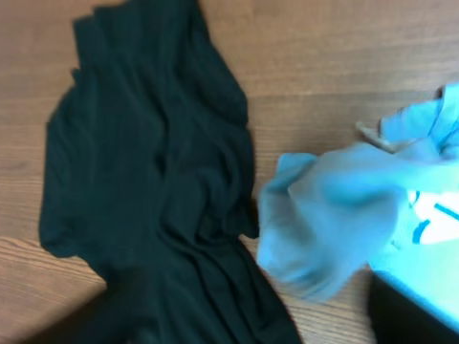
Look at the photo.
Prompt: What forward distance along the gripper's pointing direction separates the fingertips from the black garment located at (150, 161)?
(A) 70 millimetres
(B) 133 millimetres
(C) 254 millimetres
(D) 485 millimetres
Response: (C)

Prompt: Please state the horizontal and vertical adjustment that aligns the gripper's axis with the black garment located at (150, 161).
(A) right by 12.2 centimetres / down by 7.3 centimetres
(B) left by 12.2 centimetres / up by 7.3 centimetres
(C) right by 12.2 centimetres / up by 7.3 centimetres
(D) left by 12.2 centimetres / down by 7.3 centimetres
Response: (D)

